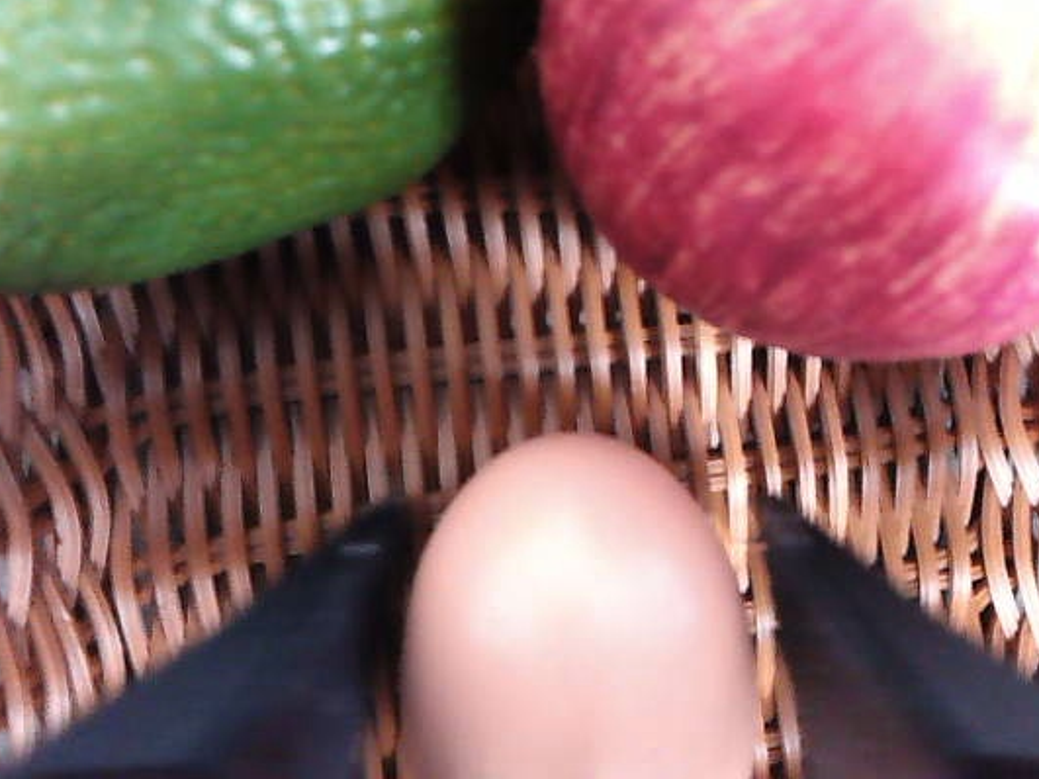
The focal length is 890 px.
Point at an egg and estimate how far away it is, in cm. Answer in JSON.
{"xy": [578, 637], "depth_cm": 9.5}
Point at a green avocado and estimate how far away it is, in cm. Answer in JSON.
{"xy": [214, 44], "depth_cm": 7.7}
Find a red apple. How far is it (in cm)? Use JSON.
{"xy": [869, 128], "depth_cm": 6.2}
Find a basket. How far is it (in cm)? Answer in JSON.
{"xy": [161, 437], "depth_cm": 12.6}
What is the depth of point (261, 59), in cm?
7.9
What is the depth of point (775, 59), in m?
0.06
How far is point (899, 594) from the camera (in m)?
0.10
